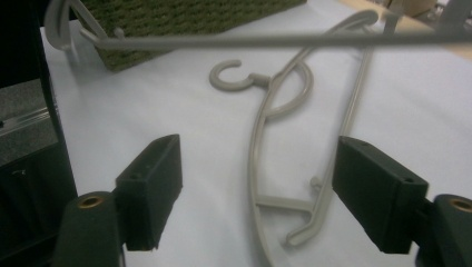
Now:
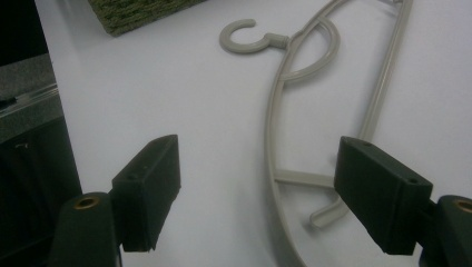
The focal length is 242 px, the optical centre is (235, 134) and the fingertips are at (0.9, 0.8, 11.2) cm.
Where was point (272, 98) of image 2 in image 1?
[255, 130]
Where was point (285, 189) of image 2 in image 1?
[265, 213]
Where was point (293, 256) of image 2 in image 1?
out of view
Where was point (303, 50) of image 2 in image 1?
[282, 88]
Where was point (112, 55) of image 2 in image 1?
[112, 89]
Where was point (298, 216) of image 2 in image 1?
[277, 236]
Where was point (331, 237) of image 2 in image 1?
[304, 254]
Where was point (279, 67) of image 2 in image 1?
[262, 103]
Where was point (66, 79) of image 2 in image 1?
[67, 108]
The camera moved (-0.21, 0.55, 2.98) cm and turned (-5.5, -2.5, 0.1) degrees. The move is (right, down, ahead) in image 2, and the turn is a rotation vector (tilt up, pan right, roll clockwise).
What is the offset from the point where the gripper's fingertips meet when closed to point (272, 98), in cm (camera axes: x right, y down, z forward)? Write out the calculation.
Match in image 1: (255, 130)
Lens distortion: small
Corrected for the turn = (255, 130) rotated by (5.5, 2.5, -0.1) degrees = (266, 107)
Parallax in y = 107 - 98 = 9 px, too small to triangulate
Depth ≈ 22.2 cm
Right of the camera = (x - centre x) · depth / focal length = (272 - 235) · 22.2 / 242 = 3.4 cm
Down from the camera = (y - centre y) · depth / focal length = (98 - 134) · 22.2 / 242 = -3.3 cm
From the fingertips = (right, down, depth) - fingertips = (3.4, -3.3, 22.2) - (0.9, 0.8, 11.2) = (2.5, -4.1, 11.0) cm
Between the fingers? no
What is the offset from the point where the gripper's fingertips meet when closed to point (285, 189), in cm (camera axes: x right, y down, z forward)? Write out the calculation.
Match in image 1: (265, 213)
Lens distortion: small
Corrected for the turn = (265, 213) rotated by (5.5, 2.5, -0.1) degrees = (275, 188)
Parallax in x = 275 - 285 = -10 px
Pixels from centre = 275 - 235 = 40 px
Depth = (focal length · move right - pixels from centre · move ahead) / parallax = (242 · (-0.21) - 40 · 2.98) / (-10) = (-50.82 - 119.2) / (-10) = -170.02 / (-10) = 17.0 cm
Right of the camera = (x - centre x) · depth / focal length = (285 - 235) · 17.0 / 242 = 3.5 cm
Down from the camera = (y - centre y) · depth / focal length = (189 - 134) · 17.0 / 242 = 3.9 cm
From the fingertips = (right, down, depth) - fingertips = (3.5, 3.9, 17.0) - (0.9, 0.8, 11.2) = (2.6, 3.1, 5.8) cm
Between the fingers? no
